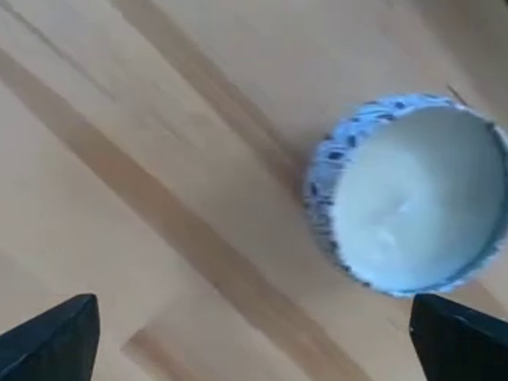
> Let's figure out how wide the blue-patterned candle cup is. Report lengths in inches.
about 2.3 inches
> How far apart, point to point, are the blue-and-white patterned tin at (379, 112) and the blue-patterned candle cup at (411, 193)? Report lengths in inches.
about 1.1 inches
